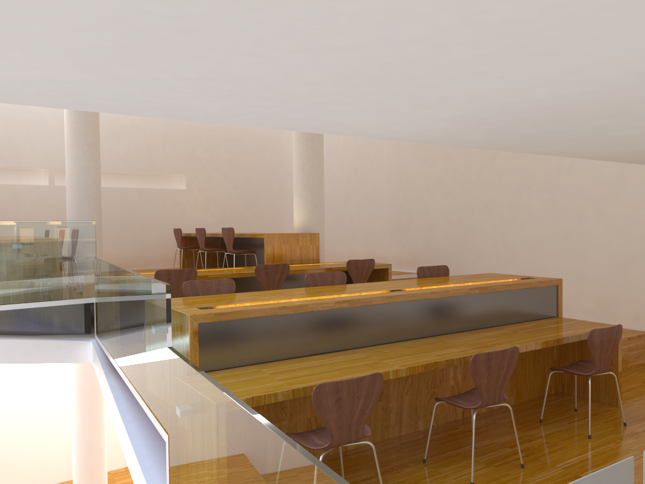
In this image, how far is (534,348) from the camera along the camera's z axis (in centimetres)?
360

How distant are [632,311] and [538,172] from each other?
1.82 meters

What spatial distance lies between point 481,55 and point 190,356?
2.57 m

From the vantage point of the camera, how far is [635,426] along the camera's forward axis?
375cm

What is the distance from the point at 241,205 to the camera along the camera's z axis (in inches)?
412

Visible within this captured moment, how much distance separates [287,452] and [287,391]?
1075mm

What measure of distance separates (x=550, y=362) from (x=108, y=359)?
3.83 meters

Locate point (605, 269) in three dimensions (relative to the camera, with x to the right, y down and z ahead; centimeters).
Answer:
(292, 28, 577)

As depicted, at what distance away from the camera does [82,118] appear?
7.17 meters

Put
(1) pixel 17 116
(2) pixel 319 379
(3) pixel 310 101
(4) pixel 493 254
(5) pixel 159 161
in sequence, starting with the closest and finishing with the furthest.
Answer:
(3) pixel 310 101 < (2) pixel 319 379 < (4) pixel 493 254 < (1) pixel 17 116 < (5) pixel 159 161

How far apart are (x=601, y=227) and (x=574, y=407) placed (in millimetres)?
2370

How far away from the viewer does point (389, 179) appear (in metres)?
8.64

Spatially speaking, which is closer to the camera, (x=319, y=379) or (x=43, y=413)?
(x=319, y=379)

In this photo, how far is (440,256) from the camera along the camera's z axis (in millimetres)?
7760

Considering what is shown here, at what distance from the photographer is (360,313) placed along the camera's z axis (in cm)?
351

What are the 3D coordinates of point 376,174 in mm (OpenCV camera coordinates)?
(860, -1081, 8917)

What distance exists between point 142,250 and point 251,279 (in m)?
3.72

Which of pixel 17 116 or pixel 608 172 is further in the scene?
pixel 17 116

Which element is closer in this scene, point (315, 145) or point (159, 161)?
point (315, 145)

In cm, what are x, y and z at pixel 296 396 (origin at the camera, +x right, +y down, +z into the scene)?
(-12, 73, 265)

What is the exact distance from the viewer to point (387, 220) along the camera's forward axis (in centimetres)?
872

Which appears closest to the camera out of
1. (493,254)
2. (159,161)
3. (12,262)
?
(12,262)

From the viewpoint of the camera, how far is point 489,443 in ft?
11.4
